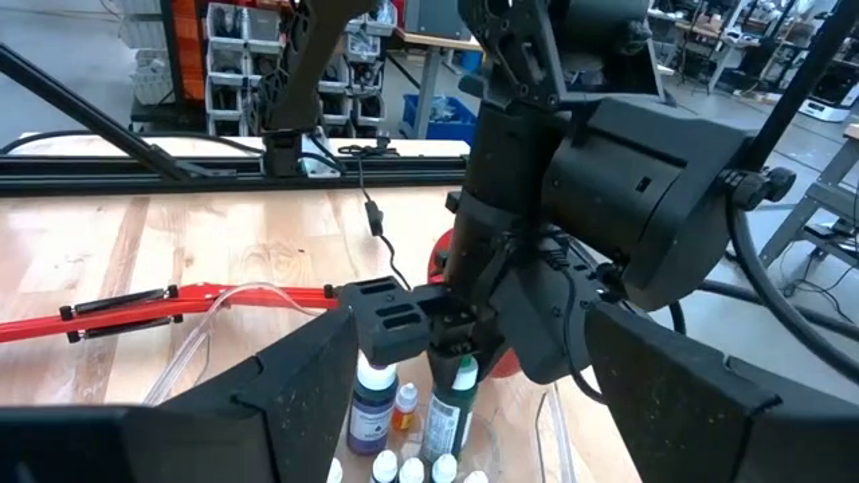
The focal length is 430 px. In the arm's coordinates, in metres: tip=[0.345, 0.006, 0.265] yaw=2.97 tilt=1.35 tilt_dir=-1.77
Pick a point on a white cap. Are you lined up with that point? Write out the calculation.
White cap: at (446, 463)
Where the gripper would land if lowered straight down: below the image
Gap right in the image ~ 0.033 m
Gap up in the image ~ 0.094 m
Image right, in the arm's axes = (cos(yaw), sin(yaw)) = (cos(2.97), sin(2.97)) = (-0.985, 0.171)
Image up, in the arm's axes = (-sin(yaw), cos(yaw)) = (-0.171, -0.985)
Move = gap right * image right + gap up * image up = 0.033 * (-0.985, 0.171) + 0.094 * (-0.171, -0.985) = (-0.049, -0.087) m
New position = tip + move = (0.345, 0.006) + (-0.049, -0.087) = (0.296, -0.081) m
Length of the move = sqrt((-0.049)**2 + (-0.087)**2) = 0.100 m
Lined up (within 0.02 m)? 0.100 >= 0.02, so no
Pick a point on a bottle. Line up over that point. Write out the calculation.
Bottle: at (446, 427)
Where the gripper would land if lowered straight down: below the image
Gap right in the image ~ 0.029 m
Gap up in the image ~ 0.104 m
Image right, in the arm's axes = (cos(yaw), sin(yaw)) = (cos(2.97), sin(2.97)) = (-0.985, 0.171)
Image up, in the arm's axes = (-sin(yaw), cos(yaw)) = (-0.171, -0.985)
Move = gap right * image right + gap up * image up = 0.029 * (-0.985, 0.171) + 0.104 * (-0.171, -0.985) = (-0.046, -0.097) m
New position = tip + move = (0.345, 0.006) + (-0.046, -0.097) = (0.299, -0.091) m
Length of the move = sqrt((-0.046)**2 + (-0.097)**2) = 0.107 m
Already lined up (within 0.02 m)? 0.107 >= 0.02, so no
